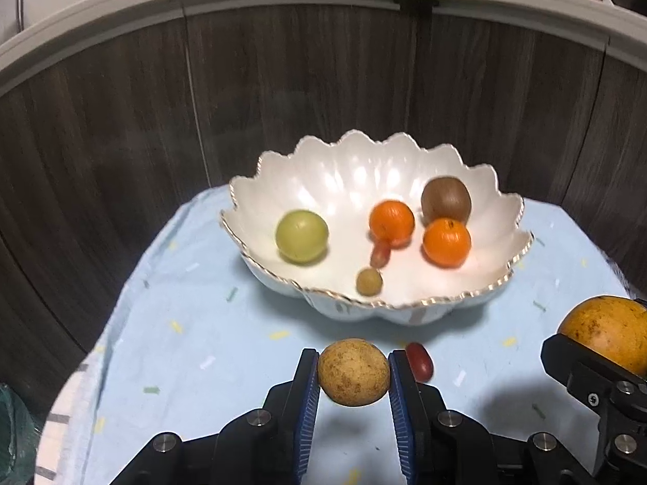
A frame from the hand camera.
How about the small speckled tan fruit seen at (352, 371), does it exceed 1.3 cm across? True or false?
=> True.
